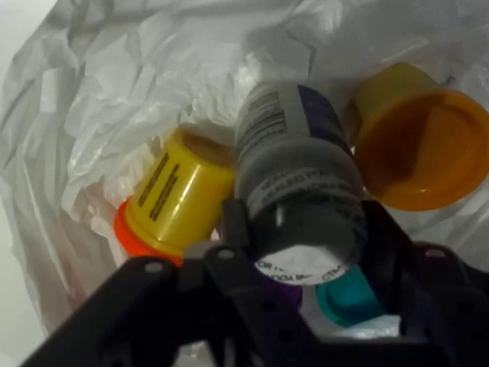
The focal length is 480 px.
**Question:** Please tell me the depth of the white bottle as seen from the camera. Write numbers in words.
**Answer:** one hundred fifty-four millimetres

**Question:** How much jaw opening does the white bottle require? Write numbers in words.
**Answer:** forty millimetres

